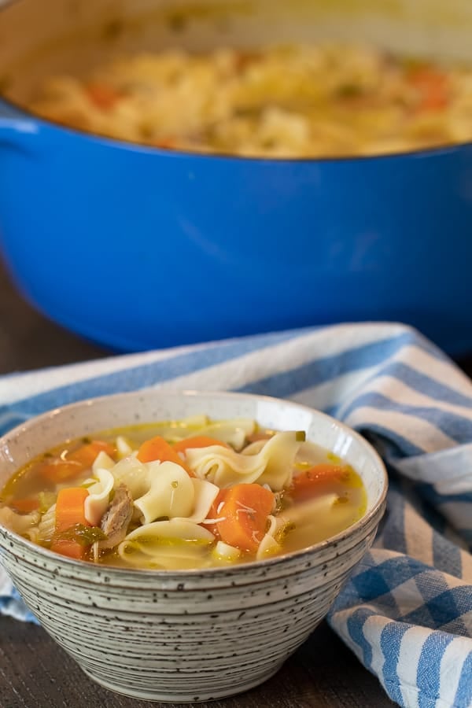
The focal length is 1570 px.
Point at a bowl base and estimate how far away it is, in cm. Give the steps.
Location: (182, 695)
Opposite edges: (91, 680), (278, 670)
Span in the image = √((278 − 91)² + (680 − 670)²) = 187 px
True span ≈ 7.0 cm
Depth = focal length × true span ÷ span in the image = 1570 × 7.0 ÷ 187 = 58.8 cm
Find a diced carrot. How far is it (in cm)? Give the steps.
Location: (75, 461)
Opposite edges: (42, 476), (111, 444)
Span in the image = √((111 − 42)² + (476 − 444)²) = 76 px
True span ≈ 3.0 cm
Depth = focal length × true span ÷ span in the image = 1570 × 3.0 ÷ 76 = 62.0 cm
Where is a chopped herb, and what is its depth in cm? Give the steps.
Location: (82, 534)
Opposite edges: (54, 537), (105, 534)
Span in the image = √((105 − 54)² + (537 − 534)²) = 51 px
True span ≈ 1.8 cm
Depth = focal length × true span ÷ span in the image = 1570 × 1.8 ÷ 51 = 55.4 cm
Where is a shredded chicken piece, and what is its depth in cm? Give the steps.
Location: (116, 518)
Opposite edges: (106, 547), (127, 487)
Span in the image = √((127 − 106)² + (547 − 487)²) = 64 px
True span ≈ 2.3 cm
Depth = focal length × true span ÷ span in the image = 1570 × 2.3 ÷ 64 = 56.4 cm
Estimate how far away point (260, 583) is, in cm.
53.4
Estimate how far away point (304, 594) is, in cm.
55.1
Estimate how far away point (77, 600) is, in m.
0.539
